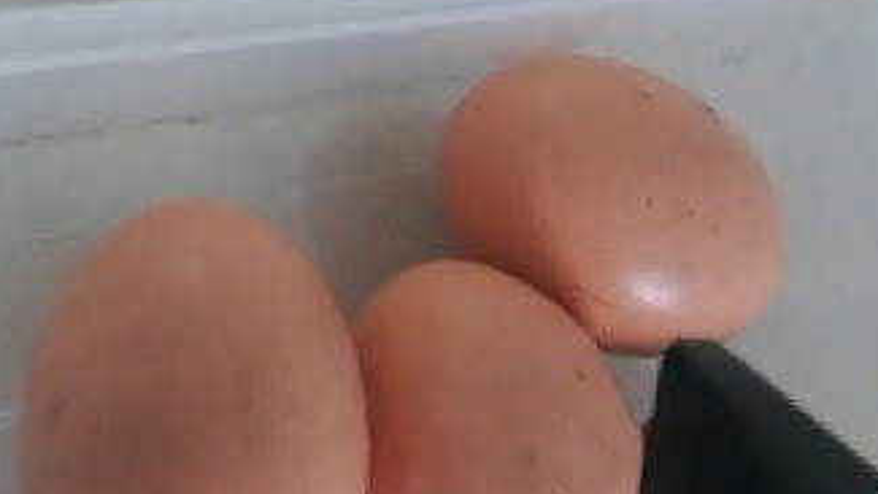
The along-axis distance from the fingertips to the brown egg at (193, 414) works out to 22 millimeters.
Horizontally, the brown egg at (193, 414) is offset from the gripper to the left.
